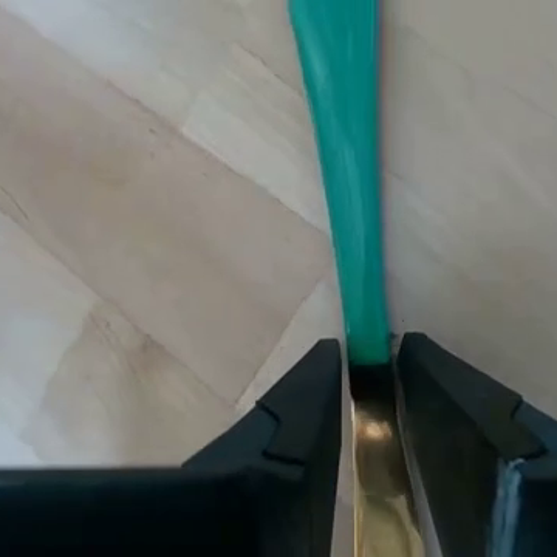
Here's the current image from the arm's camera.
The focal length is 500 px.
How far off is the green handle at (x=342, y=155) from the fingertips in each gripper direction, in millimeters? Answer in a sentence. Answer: In the end effector's own frame, reaching the green handle at (x=342, y=155) takes a move of 8 mm to the left, 45 mm up and 2 mm back.
